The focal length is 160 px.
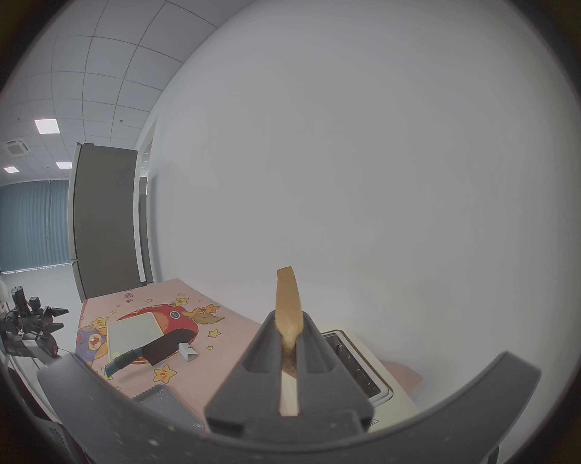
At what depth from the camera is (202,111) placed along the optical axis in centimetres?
63.0

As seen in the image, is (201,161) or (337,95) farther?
(201,161)

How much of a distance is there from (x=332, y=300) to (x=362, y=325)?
96 mm

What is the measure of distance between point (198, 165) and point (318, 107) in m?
0.581

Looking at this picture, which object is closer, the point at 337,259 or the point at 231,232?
the point at 337,259

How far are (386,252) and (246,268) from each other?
40.9 centimetres

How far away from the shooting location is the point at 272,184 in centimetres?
42.7

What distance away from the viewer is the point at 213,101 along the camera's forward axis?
1.899ft

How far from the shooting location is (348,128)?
309mm

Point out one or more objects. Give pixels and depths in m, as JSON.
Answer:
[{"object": "slice", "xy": [288, 309], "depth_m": 0.074}]

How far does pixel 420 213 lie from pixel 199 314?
75.5 cm

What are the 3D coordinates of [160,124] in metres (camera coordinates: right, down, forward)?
(-1.316, -1.100, 1.109)

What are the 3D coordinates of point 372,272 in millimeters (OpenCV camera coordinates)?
(176, 87, 306)

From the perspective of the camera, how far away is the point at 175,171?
2.576ft

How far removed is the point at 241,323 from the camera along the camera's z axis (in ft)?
1.608

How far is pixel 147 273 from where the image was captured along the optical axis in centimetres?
128.6

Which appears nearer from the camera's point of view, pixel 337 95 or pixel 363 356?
pixel 363 356

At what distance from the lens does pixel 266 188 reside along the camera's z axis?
0.438 metres
